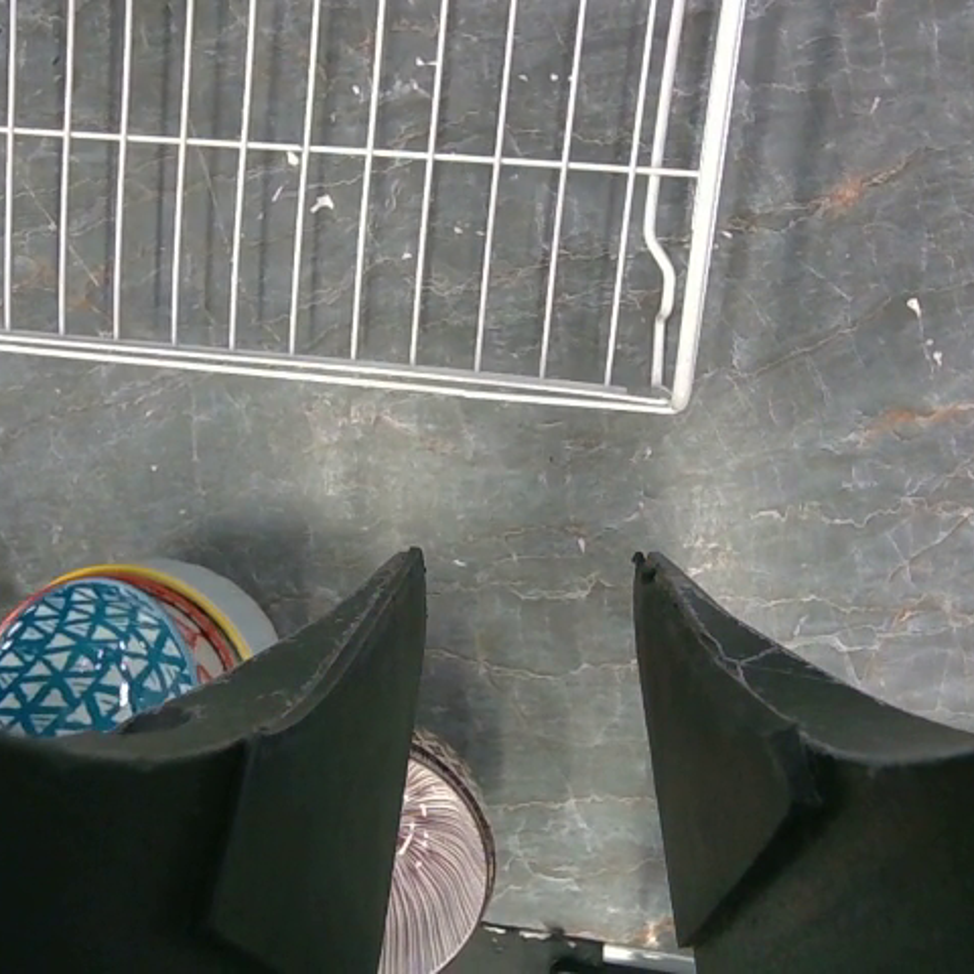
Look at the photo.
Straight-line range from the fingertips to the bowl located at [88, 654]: 228 mm.
